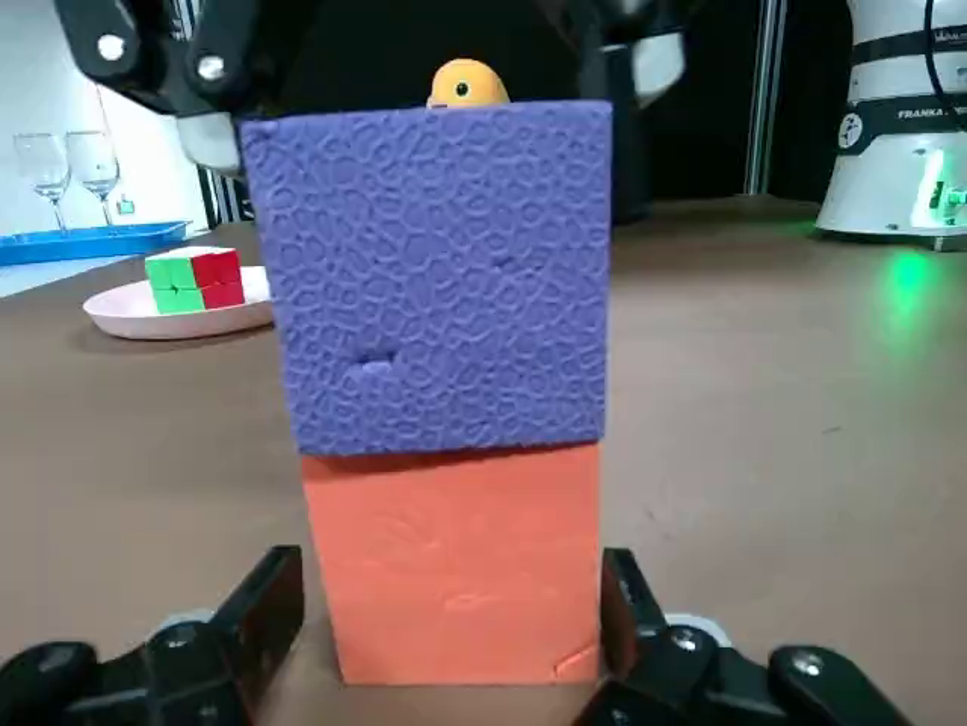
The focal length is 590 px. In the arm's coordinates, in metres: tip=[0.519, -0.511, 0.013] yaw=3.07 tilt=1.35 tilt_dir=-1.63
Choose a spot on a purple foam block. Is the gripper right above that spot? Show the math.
Purple foam block: pixel (440, 273)
Where the gripper would land: (460, 606)
Offset right in the picture ≈ 0.007 m (measured parallel to the ground, though from here the point appears left of the landing spot)
Offset up in the picture ≈ -0.024 m (measured parallel to the ground, though from here the point appears above the landing spot)
Picture right, in the arm's axes = (cos(yaw), sin(yaw)) = (cos(3.07), sin(3.07)) = (-0.997, 0.072)
Picture up, in the arm's axes = (-sin(yaw), cos(yaw)) = (-0.072, -0.997)
Move = offset right · picture right + offset up · picture up = 0.007 · (-0.997, 0.072) + (-0.024) · (-0.072, -0.997) = (-0.005, 0.024) m
Target = tip + move = (0.519, -0.511) + (-0.005, 0.024) = (0.514, -0.487) m
Length of the move = √((-0.005)² + 0.024²) = 0.025 m
Lined up (within 0.02 m)? 0.025 ≥ 0.02, so no
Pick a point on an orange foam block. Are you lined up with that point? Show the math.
Orange foam block: pixel (452, 561)
Where the gripper would land: (460, 606)
Offset right in the picture ≈ 0.003 m
Offset up in the picture ≈ -0.024 m (measured parallel to the ground, though from here the point appears above the landing spot)
Picture right, in the arm's axes = (cos(yaw), sin(yaw)) = (cos(3.07), sin(3.07)) = (-0.997, 0.072)
Picture up, in the arm's axes = (-sin(yaw), cos(yaw)) = (-0.072, -0.997)
Move = offset right · picture right + offset up · picture up = 0.003 · (-0.997, 0.072) + (-0.024) · (-0.072, -0.997) = (-0.001, 0.024) m
Target = tip + move = (0.519, -0.511) + (-0.001, 0.024) = (0.518, -0.487) m
Length of the move = √((-0.001)² + 0.024²) = 0.024 m
Lined up (within 0.02 m)? 0.024 ≥ 0.02, so no
